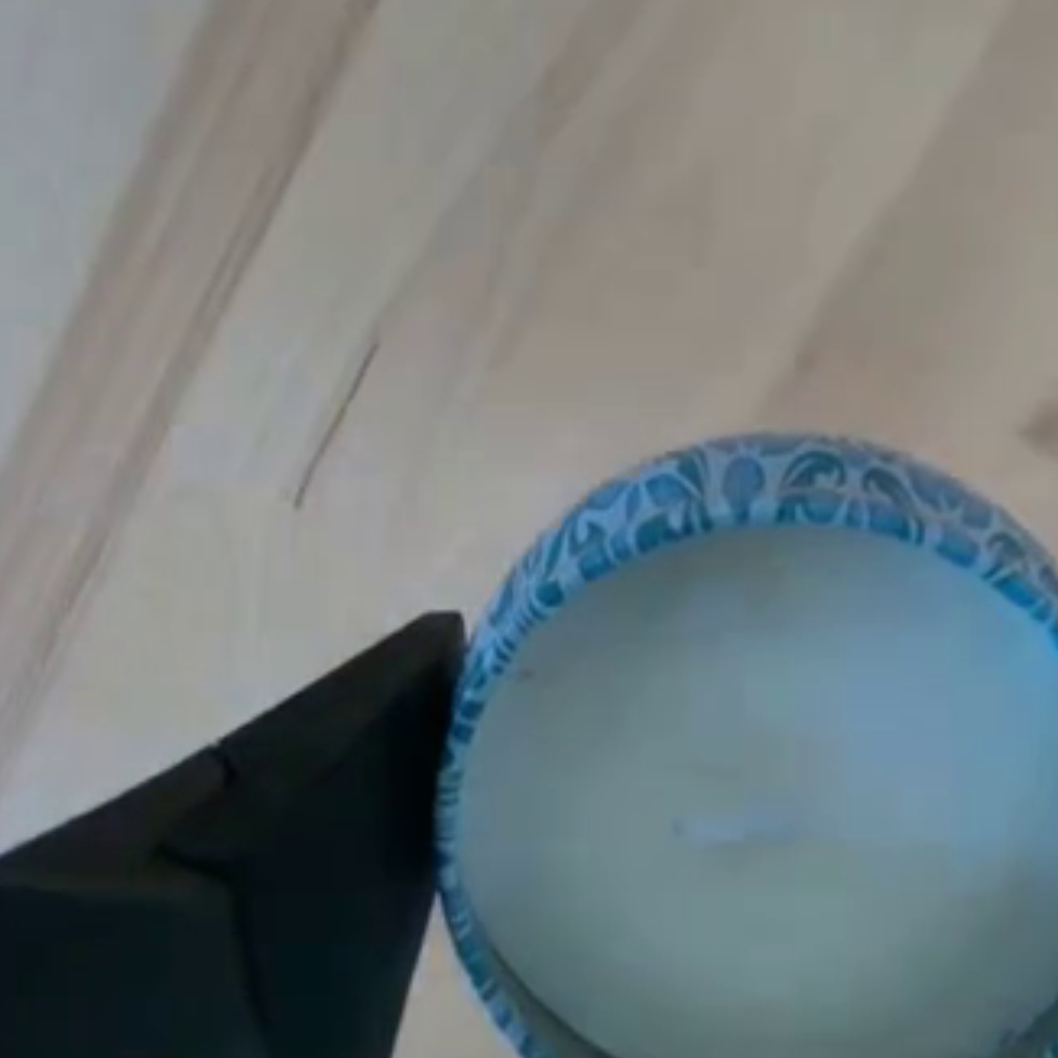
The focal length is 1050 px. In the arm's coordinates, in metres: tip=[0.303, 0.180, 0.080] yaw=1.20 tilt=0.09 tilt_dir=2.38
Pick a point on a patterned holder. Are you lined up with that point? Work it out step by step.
Patterned holder: at (767, 478)
Going straight down, the gripper lands at: (787, 664)
Error right in the image ≈ -0.005 m
Error up in the image ≈ 0.027 m
Image right, in the arm's axes = (cos(yaw), sin(yaw)) = (cos(1.20), sin(1.20)) = (0.362, 0.932)
Image up, in the arm's axes = (-sin(yaw), cos(yaw)) = (-0.932, 0.362)
Move = error right × image right + error up × image up = -0.005 × (0.362, 0.932) + 0.027 × (-0.932, 0.362) = (-0.027, 0.005) m
New position = tip + move = (0.303, 0.180) + (-0.027, 0.005) = (0.276, 0.185) m
Length of the move = √((-0.027)² + 0.005²) = 0.027 m
Lined up (within 0.02 m)? 0.027 ≥ 0.02, so no
